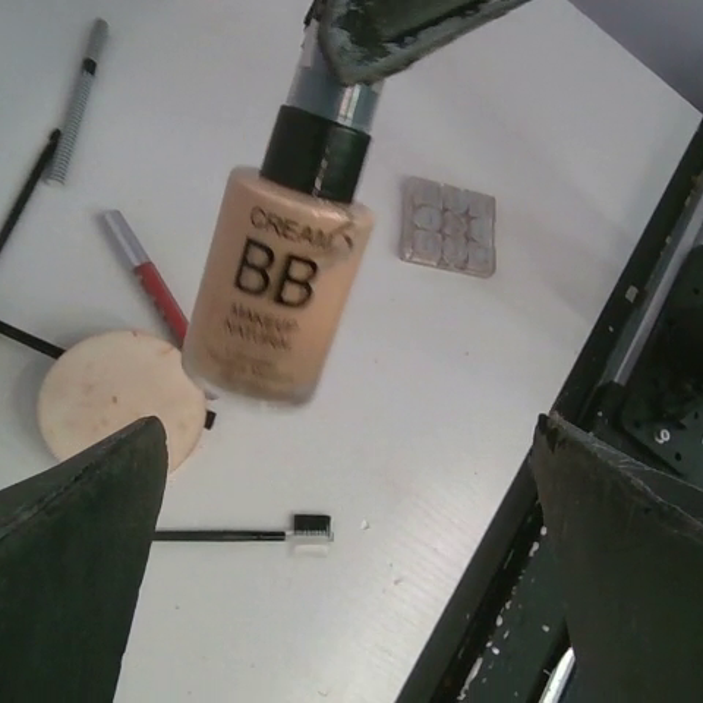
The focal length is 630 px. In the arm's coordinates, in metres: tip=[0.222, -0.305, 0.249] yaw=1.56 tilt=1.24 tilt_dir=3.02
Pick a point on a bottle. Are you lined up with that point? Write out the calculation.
Bottle: pixel (293, 227)
Going straight down, the gripper lands at: (228, 515)
Gap right in the picture ≈ -0.018 m (as if seen from straight overhead; perspective puts the point's pixel right of the landing spot)
Gap up in the picture ≈ 0.040 m
Picture right, in the arm's axes = (cos(yaw), sin(yaw)) = (cos(1.56), sin(1.56)) = (0.011, 1.000)
Picture up, in the arm's axes = (-sin(yaw), cos(yaw)) = (-1.000, 0.011)
Move = gap right * picture right + gap up * picture up = -0.018 * (0.011, 1.000) + 0.040 * (-1.000, 0.011) = (-0.040, -0.018) m
New position = tip + move = (0.222, -0.305) + (-0.040, -0.018) = (0.182, -0.323) m
Length of the move = sqrt((-0.040)^2 + (-0.018)^2) = 0.044 m
Lined up (within 0.02 m)? 0.044 >= 0.02, so no
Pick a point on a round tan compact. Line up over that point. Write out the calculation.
Round tan compact: pixel (116, 381)
Going straight down, the gripper lands at: (228, 515)
Gap right in the picture ≈ -0.068 m
Gap up in the picture ≈ 0.068 m
Picture right, in the arm's axes = (cos(yaw), sin(yaw)) = (cos(1.56), sin(1.56)) = (0.011, 1.000)
Picture up, in the arm's axes = (-sin(yaw), cos(yaw)) = (-1.000, 0.011)
Move = gap right * picture right + gap up * picture up = -0.068 * (0.011, 1.000) + 0.068 * (-1.000, 0.011) = (-0.069, -0.067) m
New position = tip + move = (0.222, -0.305) + (-0.069, -0.067) = (0.153, -0.372) m
Length of the move = sqrt((-0.069)^2 + (-0.067)^2) = 0.096 m
Lined up already (within 0.02 m)? 0.096 >= 0.02, so no
